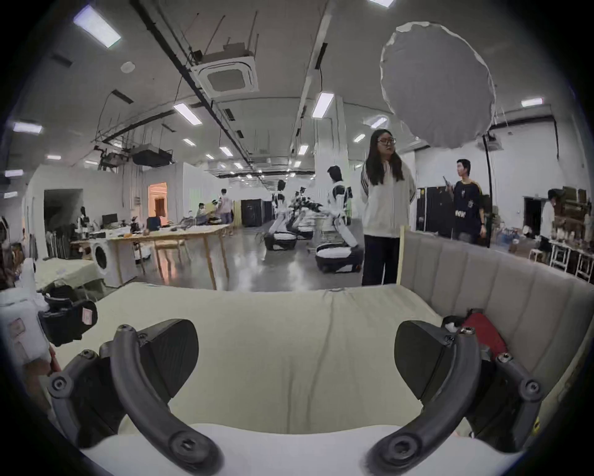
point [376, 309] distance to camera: 74.0 centimetres
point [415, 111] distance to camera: 76.7 centimetres
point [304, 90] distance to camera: 354.3 centimetres
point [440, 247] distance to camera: 62.2 centimetres
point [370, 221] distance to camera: 128.9 centimetres
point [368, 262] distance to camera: 133.6 centimetres
